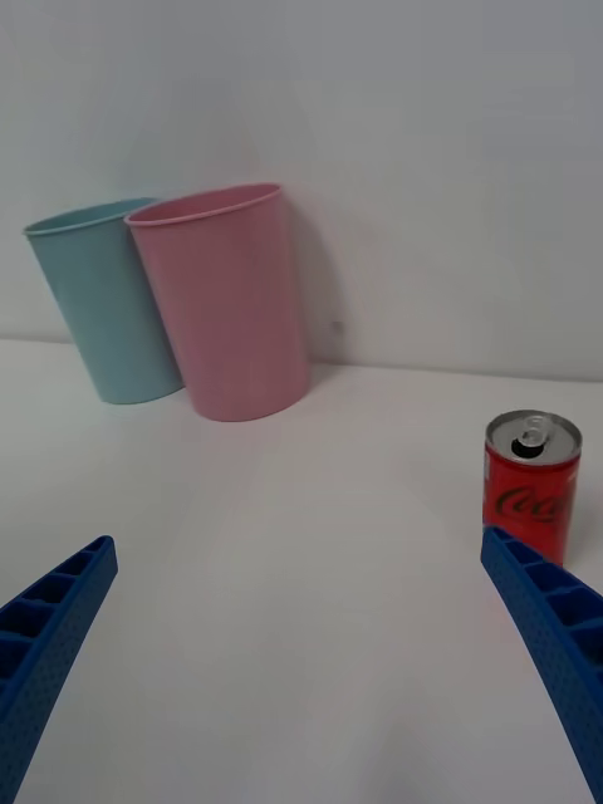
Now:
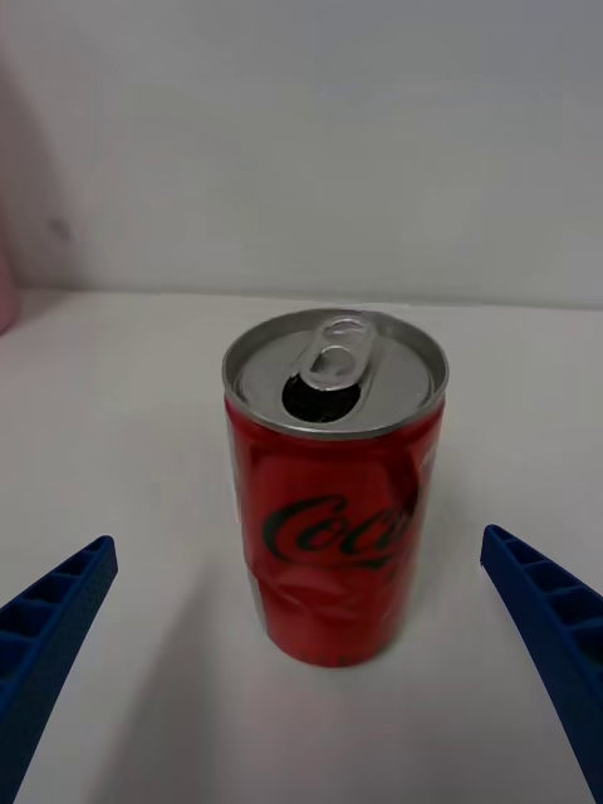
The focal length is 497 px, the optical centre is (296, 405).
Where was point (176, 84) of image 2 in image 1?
[428, 248]
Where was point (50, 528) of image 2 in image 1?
[366, 504]
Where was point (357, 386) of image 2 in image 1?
[542, 445]
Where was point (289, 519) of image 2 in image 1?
[510, 496]
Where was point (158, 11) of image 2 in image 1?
[422, 212]
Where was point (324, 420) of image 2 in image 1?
[527, 457]
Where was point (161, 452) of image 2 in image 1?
[419, 471]
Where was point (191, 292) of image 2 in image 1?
[422, 368]
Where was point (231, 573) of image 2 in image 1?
[466, 535]
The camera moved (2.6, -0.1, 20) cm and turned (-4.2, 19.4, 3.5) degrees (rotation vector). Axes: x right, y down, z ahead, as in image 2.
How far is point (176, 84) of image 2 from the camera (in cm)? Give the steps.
In image 1: (428, 248)
Lens distortion: too large to triangulate
Depth by eye ≈ 30.6 cm
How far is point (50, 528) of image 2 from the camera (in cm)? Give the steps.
In image 1: (366, 504)
Lens distortion: small
With the camera's turn undone = (366, 504) rotated by (4.2, -19.4, -3.5) degrees = (201, 468)
Parallax in x = 201 − 50 = 151 px
Pixels from centre = 201 − 296 = -95 px
Depth = (focal length × move right − pixels from centre × move ahead) ÷ parallax = (497 × 2.6 − (-95) × 20) ÷ 151 = (1292.2 − (-1900)) ÷ 151 = 3192.2 ÷ 151 = 21.1 cm
